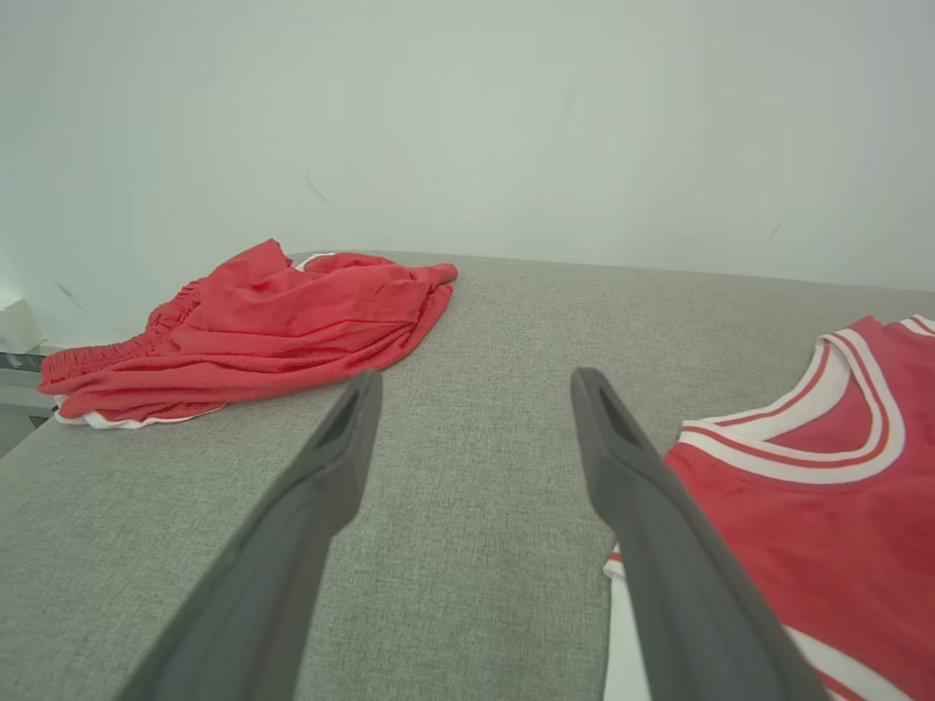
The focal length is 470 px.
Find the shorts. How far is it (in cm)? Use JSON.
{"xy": [267, 322], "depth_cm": 27.7}
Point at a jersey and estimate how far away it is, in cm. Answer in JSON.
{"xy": [898, 516], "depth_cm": 18.0}
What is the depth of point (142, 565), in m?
0.197
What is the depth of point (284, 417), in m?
0.261
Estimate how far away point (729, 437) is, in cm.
22.9
